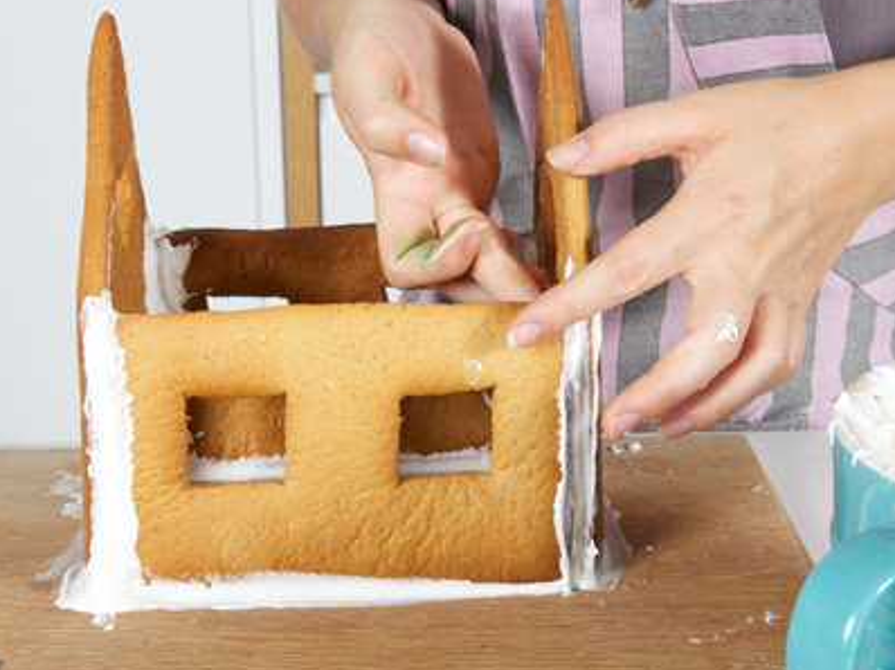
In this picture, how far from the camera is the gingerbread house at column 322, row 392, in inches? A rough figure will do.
About 30 in.

